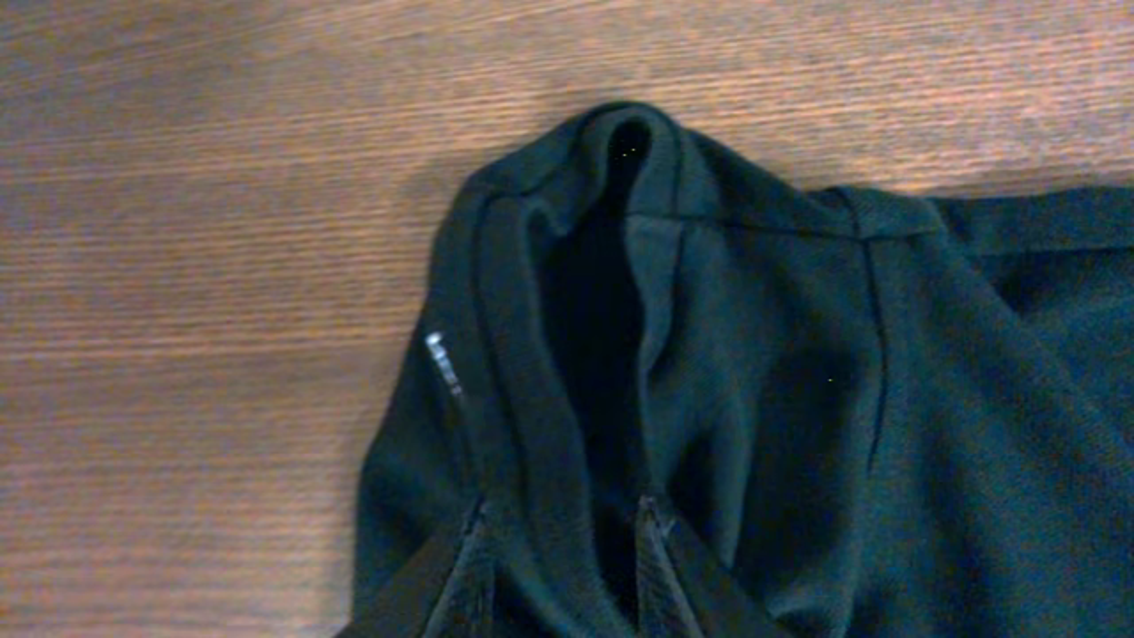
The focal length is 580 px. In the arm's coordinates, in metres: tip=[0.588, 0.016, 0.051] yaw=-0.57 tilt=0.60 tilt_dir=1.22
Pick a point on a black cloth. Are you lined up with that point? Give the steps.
Black cloth: pixel (757, 424)
Spot straight below the gripper: (591, 484)
Offset right in the image: about 0.039 m
Offset up in the image: about 0.014 m
Image right, in the arm's axes = (cos(yaw), sin(yaw)) = (cos(-0.57), sin(-0.57)) = (0.842, -0.540)
Image up, in the arm's axes = (-sin(yaw), cos(yaw)) = (0.540, 0.842)
Move = offset right * image right + offset up * image up = 0.039 * (0.842, -0.540) + 0.014 * (0.540, 0.842) = (0.040, -0.009) m
Target = tip + move = (0.588, 0.016) + (0.040, -0.009) = (0.628, 0.007) m
Length of the move = sqrt(0.040^2 + (-0.009)^2) = 0.041 m
Lined up (within 0.02 m)? 0.041 >= 0.02, so no
